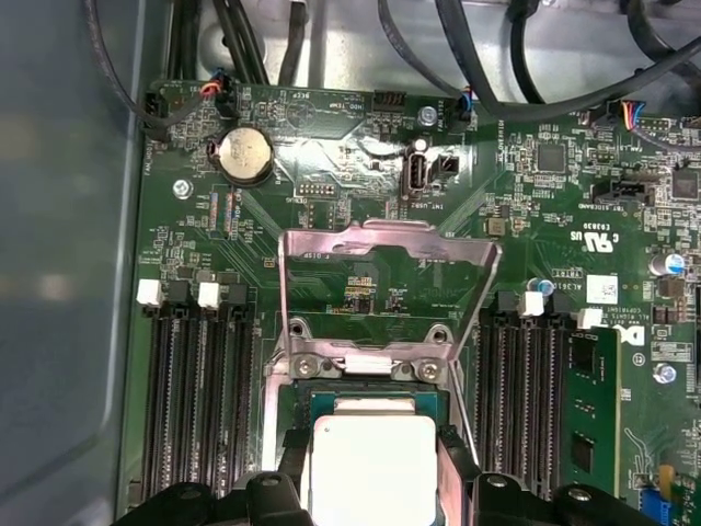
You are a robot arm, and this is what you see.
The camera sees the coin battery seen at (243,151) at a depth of 16.4 cm.
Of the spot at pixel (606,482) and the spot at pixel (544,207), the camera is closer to the spot at pixel (606,482).
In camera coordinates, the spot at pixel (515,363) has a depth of 16.7 cm.
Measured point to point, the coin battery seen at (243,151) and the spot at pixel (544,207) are 12.1 cm apart.
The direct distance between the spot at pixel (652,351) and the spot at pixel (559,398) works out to 4.6 cm.
